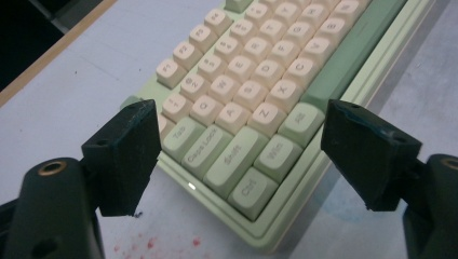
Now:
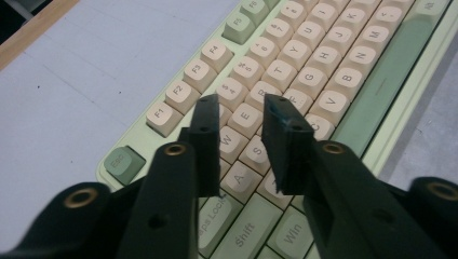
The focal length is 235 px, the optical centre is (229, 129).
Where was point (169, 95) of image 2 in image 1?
[175, 54]
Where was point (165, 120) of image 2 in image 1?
[171, 73]
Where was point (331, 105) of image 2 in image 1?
[315, 48]
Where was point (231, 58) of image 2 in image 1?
[231, 25]
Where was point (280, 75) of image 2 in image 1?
[271, 30]
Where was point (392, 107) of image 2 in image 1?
[375, 48]
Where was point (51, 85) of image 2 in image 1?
[85, 70]
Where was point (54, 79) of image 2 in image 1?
[88, 65]
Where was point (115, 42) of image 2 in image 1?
[138, 32]
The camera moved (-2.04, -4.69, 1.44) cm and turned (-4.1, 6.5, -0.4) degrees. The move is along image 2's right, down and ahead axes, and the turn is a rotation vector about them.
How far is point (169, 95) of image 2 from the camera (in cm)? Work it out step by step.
Same point in image 1: (175, 54)
Lens distortion: small
Without the rotation = (175, 54) rotated by (4.1, -6.5, 0.4) degrees = (145, 32)
Parallax in y = 32 − 95 = -63 px
Pixels from centre = 32 − 129 = -97 px
Depth = (focal length × move down − pixels from centre × move ahead) ÷ parallax = (235 × (-4.69) − (-97) × 1.44) ÷ (-63) = (-1102.15 − (-139.68)) ÷ (-63) = -962.47 ÷ (-63) = 15.3 cm
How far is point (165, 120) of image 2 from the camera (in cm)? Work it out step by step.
Same point in image 1: (171, 73)
Lens distortion: small
Without the rotation = (171, 73) rotated by (4.1, -6.5, 0.4) degrees = (141, 52)
Parallax in y = 52 − 120 = -68 px
Pixels from centre = 52 − 129 = -77 px
Depth = (focal length × move down − pixels from centre × move ahead) ÷ parallax = (235 × (-4.69) − (-77) × 1.44) ÷ (-68) = (-1102.15 − (-110.88)) ÷ (-68) = -991.27 ÷ (-68) = 14.6 cm
